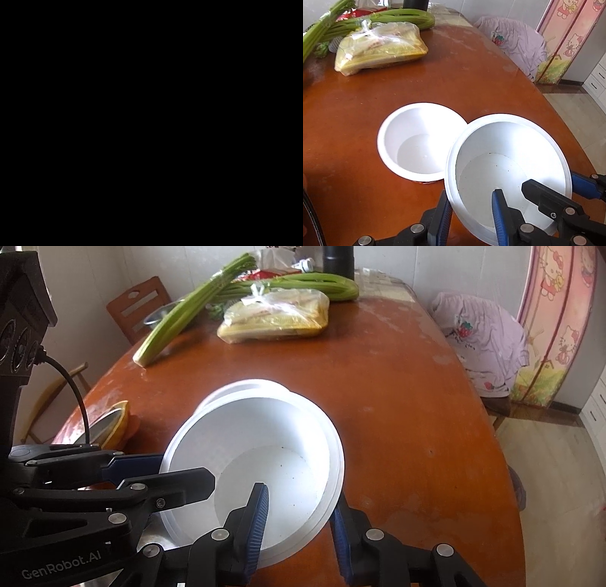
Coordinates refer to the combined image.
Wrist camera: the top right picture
- what is distance of the brown table at (367, 109) to the camera
Measure in cm.
- about 28.0 cm
- Compute the depth of point (554, 129) in camera coordinates. Measure in cm.
- about 33.3 cm
- Is point (338, 129) farther from the camera than point (529, 226), or is it the other way around?
- point (338, 129)
